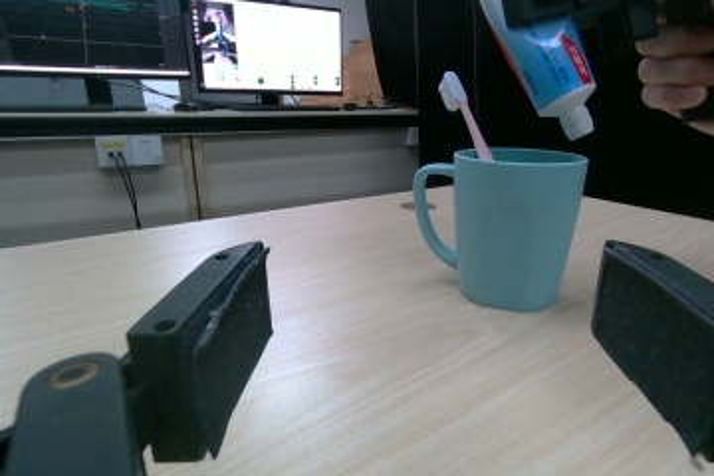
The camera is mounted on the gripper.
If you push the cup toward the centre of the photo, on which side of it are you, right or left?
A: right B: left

A: right

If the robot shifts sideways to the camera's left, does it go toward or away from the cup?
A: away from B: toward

A: away from

